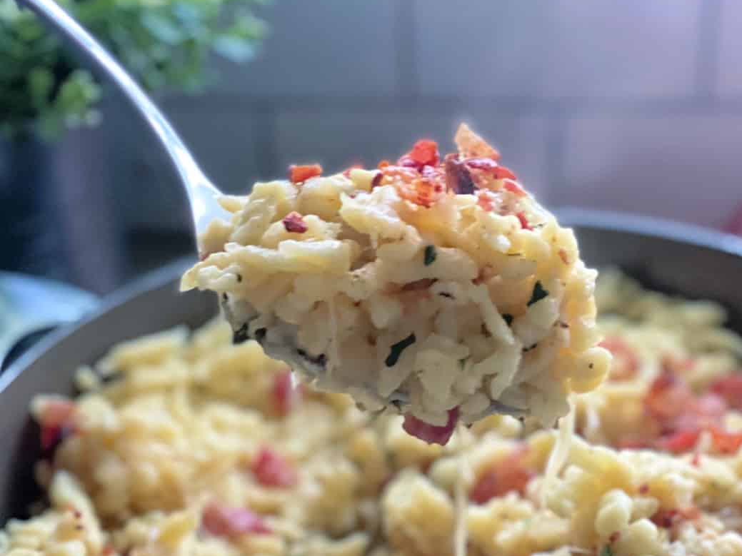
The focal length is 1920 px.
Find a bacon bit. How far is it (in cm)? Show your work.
Position in the image: (232, 520)
Endpoints: (203, 517), (270, 526)
Apparent span = sqrt((270 - 203)^2 + (526 - 517)^2) = 68 px
Physical span ≈ 2.1 cm
Distance from the camera = focal length * physical span / apparent span = 1920 * 2.1 / 68 = 59.3 cm
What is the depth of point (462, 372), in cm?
49.6
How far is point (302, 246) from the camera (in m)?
0.491
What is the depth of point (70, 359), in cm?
60.1
